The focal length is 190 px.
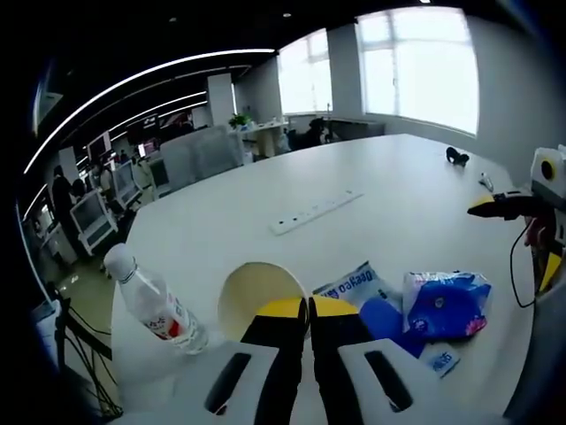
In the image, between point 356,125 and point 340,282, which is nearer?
point 340,282

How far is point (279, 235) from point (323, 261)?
0.120m

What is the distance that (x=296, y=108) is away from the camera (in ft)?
11.768

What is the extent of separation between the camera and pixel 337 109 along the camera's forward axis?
2735 mm

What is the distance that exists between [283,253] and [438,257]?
0.305 m

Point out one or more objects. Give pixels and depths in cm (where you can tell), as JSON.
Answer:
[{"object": "plastic water bottle", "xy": [155, 303]}, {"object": "white table", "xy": [379, 212], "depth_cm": 43.4}, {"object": "paper cup", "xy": [250, 297], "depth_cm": 12.8}, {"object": "white power strip", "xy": [317, 212], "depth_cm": 45.6}]

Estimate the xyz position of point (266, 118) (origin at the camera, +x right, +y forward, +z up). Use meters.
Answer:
(-0.961, 4.564, 2.747)

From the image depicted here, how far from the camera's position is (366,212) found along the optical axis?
0.442 m

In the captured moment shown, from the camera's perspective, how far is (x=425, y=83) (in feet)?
4.790

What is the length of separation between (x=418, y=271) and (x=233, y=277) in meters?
0.295

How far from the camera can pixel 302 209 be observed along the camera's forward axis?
1.570 ft

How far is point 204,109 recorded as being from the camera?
4.613 metres

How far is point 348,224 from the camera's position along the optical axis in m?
0.407

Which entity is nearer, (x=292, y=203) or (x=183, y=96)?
(x=292, y=203)

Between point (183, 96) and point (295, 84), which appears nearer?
point (295, 84)

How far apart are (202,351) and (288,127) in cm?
303.9

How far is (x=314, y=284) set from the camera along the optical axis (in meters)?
0.282

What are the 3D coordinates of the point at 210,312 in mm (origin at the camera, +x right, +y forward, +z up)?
(-142, 242, -148)
